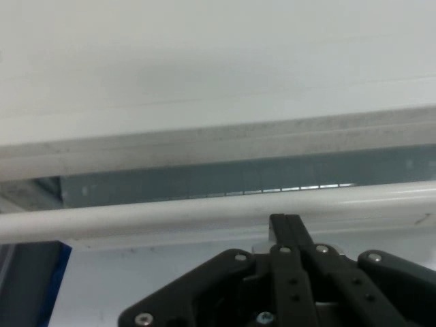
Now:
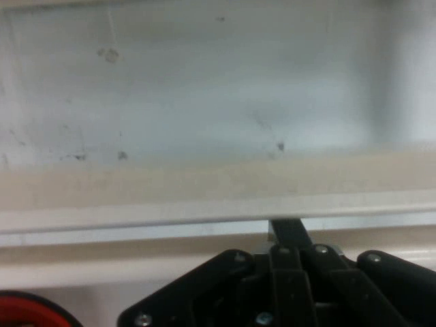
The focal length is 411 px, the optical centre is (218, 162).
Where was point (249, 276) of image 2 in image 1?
moved
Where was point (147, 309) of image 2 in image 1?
on the gripper
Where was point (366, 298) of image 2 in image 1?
on the gripper
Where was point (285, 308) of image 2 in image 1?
on the gripper
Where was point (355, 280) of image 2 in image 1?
on the gripper
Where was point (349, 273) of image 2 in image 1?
on the gripper
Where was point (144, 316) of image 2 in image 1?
on the gripper
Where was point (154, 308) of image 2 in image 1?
on the gripper
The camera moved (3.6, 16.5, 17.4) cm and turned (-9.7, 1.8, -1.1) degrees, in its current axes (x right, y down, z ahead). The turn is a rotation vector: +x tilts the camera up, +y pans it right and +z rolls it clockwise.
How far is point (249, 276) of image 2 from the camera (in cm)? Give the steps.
In image 1: it moved, so can't triangulate
Depth ≈ 12.7 cm
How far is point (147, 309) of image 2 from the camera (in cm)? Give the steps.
In image 1: it moves with the camera, so can't triangulate
Depth ≈ 10.5 cm
